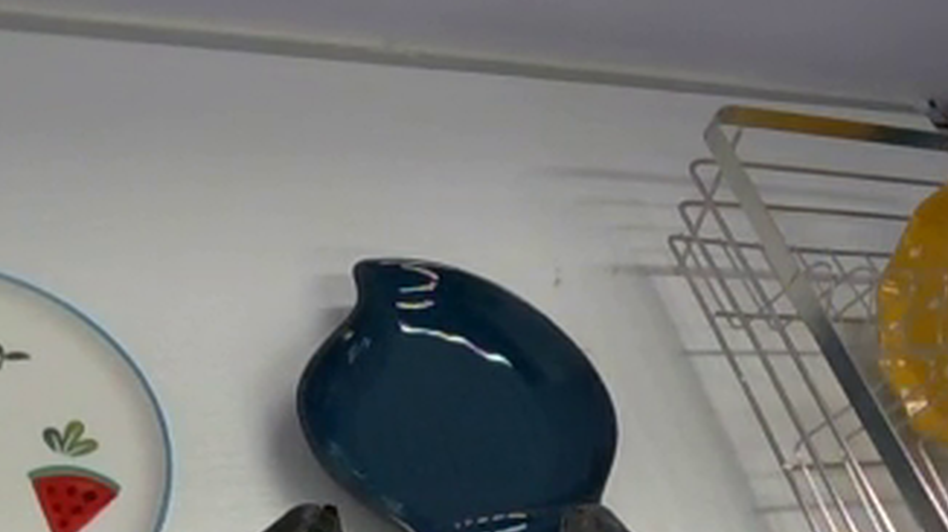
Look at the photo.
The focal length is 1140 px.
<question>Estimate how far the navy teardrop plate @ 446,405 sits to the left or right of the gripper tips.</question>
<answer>1.5 cm to the left.</answer>
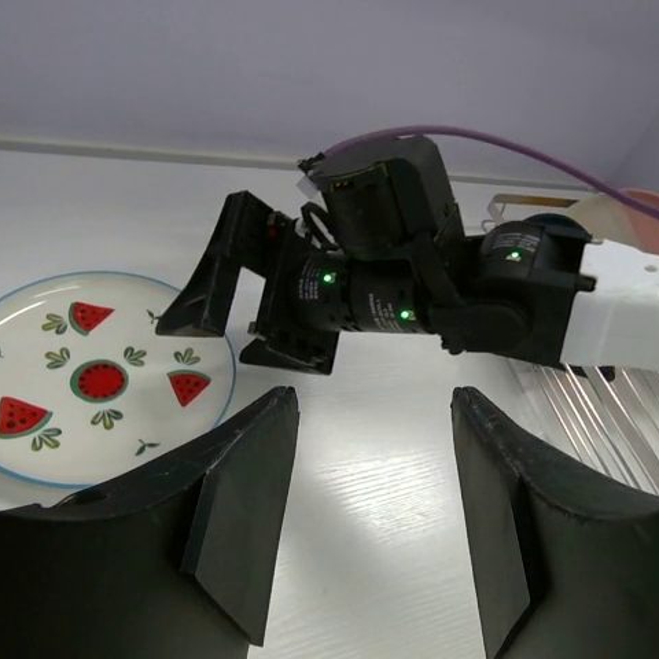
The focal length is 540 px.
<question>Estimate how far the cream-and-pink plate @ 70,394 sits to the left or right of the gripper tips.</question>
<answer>24.2 cm to the left.</answer>
